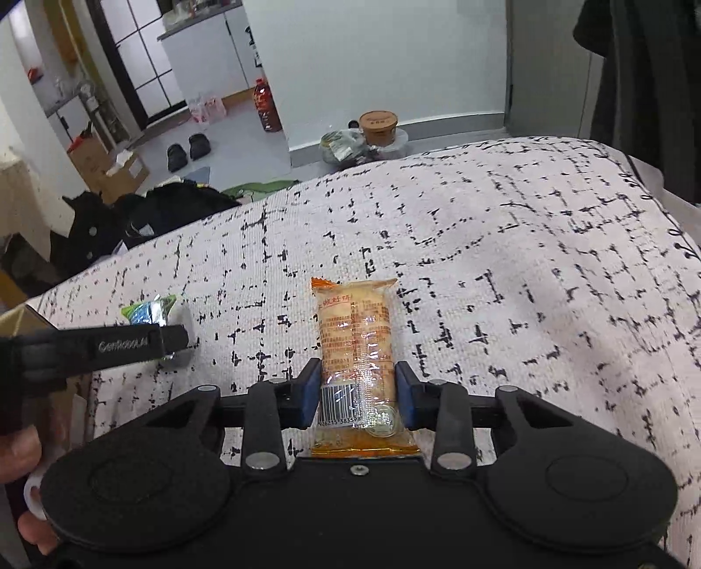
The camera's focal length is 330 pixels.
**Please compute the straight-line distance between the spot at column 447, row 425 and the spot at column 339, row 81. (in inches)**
That's roughly 49.6 inches.

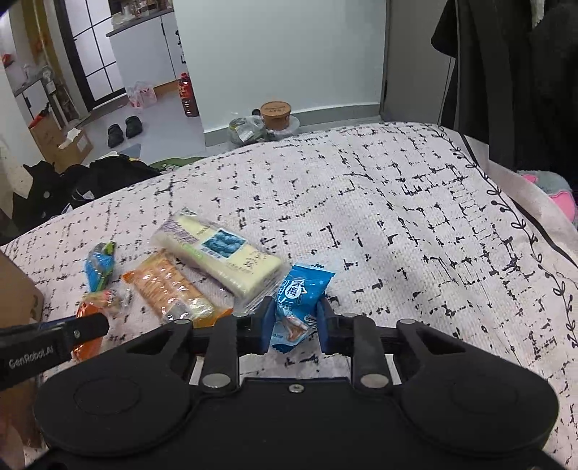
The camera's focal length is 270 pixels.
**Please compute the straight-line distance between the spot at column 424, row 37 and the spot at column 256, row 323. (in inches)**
That's roughly 46.2 inches.

